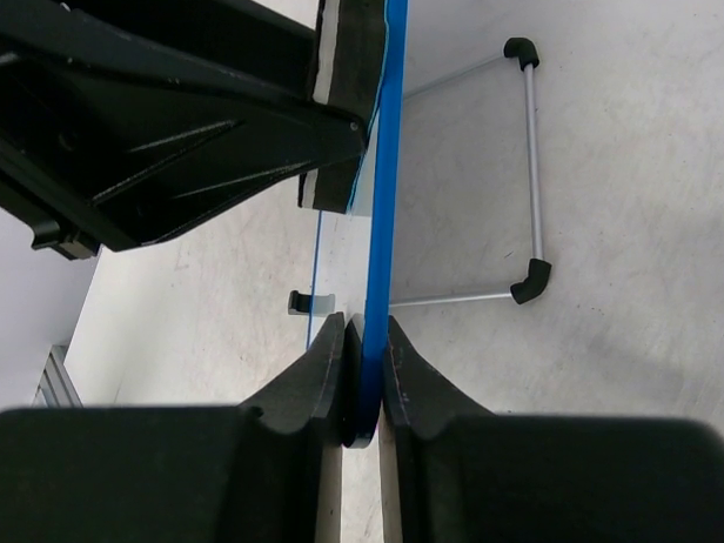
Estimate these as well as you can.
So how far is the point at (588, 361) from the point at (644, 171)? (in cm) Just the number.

9.4

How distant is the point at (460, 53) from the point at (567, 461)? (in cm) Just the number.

32.0

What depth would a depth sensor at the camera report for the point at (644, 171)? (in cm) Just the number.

21.4

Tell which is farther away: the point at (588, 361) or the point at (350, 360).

point at (588, 361)

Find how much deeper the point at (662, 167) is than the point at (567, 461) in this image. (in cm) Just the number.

17.8

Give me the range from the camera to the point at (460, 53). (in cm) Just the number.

30.5

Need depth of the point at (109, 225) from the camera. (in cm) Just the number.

13.9

